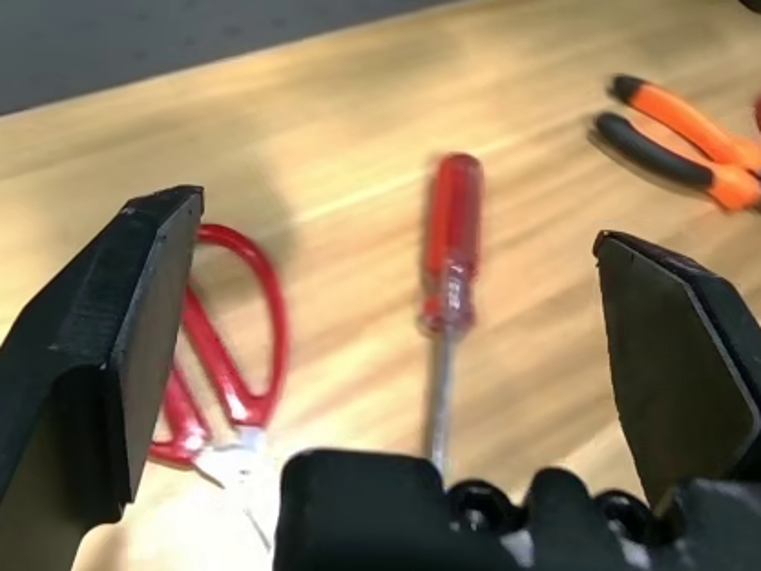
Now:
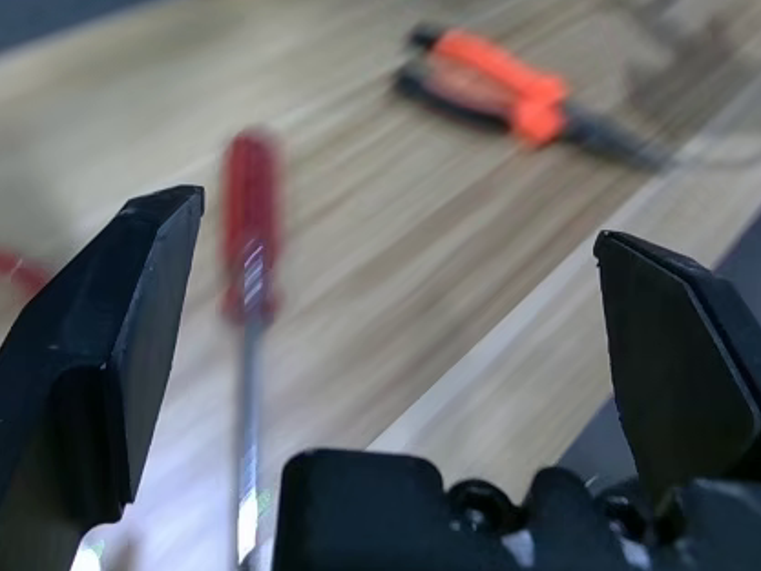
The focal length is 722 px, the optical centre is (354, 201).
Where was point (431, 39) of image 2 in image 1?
[627, 90]
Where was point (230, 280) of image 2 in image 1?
[431, 290]
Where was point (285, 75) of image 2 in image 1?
[490, 106]
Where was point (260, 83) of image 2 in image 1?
[466, 109]
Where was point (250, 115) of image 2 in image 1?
[458, 138]
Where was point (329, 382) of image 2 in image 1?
[514, 401]
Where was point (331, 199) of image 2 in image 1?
[525, 230]
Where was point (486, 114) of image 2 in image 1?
[678, 170]
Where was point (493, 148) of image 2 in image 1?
[684, 205]
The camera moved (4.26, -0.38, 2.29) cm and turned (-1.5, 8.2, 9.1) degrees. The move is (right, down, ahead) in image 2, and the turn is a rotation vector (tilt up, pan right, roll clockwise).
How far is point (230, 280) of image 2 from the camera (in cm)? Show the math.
Same point in image 1: (431, 290)
Lens distortion: small
Without the rotation = (431, 290) rotated by (1.5, -8.2, -9.1) degrees = (339, 265)
Parallax in x = 339 - 230 = 109 px
Pixels from centre = 339 - 354 = -15 px
Depth = (focal length · move right - pixels from centre · move ahead) / parallax = (722 · 4.26 - (-15) · 2.29) / 109 = (3075.72 - (-34.35)) / 109 = 3110.07 / 109 = 28.5 cm
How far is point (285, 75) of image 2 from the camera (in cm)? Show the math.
Same point in image 1: (490, 106)
Lens distortion: small
Without the rotation = (490, 106) rotated by (1.5, -8.2, -9.1) degrees = (368, 76)
Parallax in x = 368 - 285 = 83 px
Pixels from centre = 368 - 354 = 14 px
Depth = (focal length · move right - pixels from centre · move ahead) / parallax = (722 · 4.26 - 14 · 2.29) / 83 = (3075.72 - 32.06) / 83 = 3043.66 / 83 = 36.7 cm
